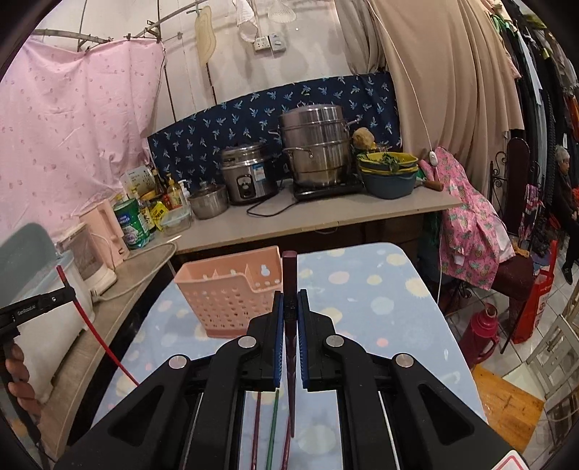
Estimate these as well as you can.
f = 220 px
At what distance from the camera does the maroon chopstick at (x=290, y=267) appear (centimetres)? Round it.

10 cm.

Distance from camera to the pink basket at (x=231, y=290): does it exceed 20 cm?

Yep.

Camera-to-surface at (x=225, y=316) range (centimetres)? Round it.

38 cm.

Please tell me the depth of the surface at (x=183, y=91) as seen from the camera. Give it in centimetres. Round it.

102 cm.

